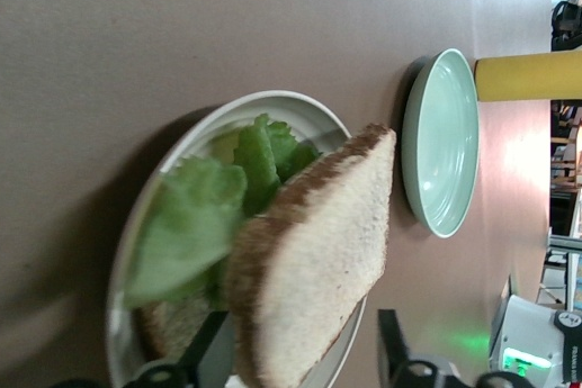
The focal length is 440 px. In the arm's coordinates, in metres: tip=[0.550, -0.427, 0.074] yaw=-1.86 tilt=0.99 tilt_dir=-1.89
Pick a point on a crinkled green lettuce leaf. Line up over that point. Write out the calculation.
Crinkled green lettuce leaf: pixel (195, 219)
Going straight down, the gripper lands at: (263, 318)
Offset right in the image: about -0.010 m
Offset up in the image: about 0.040 m
Image right, in the arm's axes = (cos(yaw), sin(yaw)) = (cos(-1.86), sin(-1.86)) = (-0.285, -0.958)
Image up, in the arm's axes = (-sin(yaw), cos(yaw)) = (0.958, -0.285)
Move = offset right * image right + offset up * image up = -0.010 * (-0.285, -0.958) + 0.040 * (0.958, -0.285) = (0.041, -0.002) m
Target = tip + move = (0.550, -0.427) + (0.041, -0.002) = (0.591, -0.429) m
Length of the move = sqrt(0.041^2 + (-0.002)^2) = 0.041 m
Lined up before moving (within 0.02 m)? 0.041 >= 0.02, so no
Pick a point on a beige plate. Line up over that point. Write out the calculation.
Beige plate: pixel (307, 108)
Going straight down, the gripper lands at: (263, 318)
Offset right in the image: about 0.088 m
Offset up in the image: about 0.086 m
Image right, in the arm's axes = (cos(yaw), sin(yaw)) = (cos(-1.86), sin(-1.86)) = (-0.285, -0.958)
Image up, in the arm's axes = (-sin(yaw), cos(yaw)) = (0.958, -0.285)
Move = offset right * image right + offset up * image up = 0.088 * (-0.285, -0.958) + 0.086 * (0.958, -0.285) = (0.057, -0.109) m
Target = tip + move = (0.550, -0.427) + (0.057, -0.109) = (0.607, -0.536) m
Length of the move = sqrt(0.057^2 + (-0.109)^2) = 0.123 m
Lined up before moving (within 0.02 m)? 0.123 >= 0.02, so no
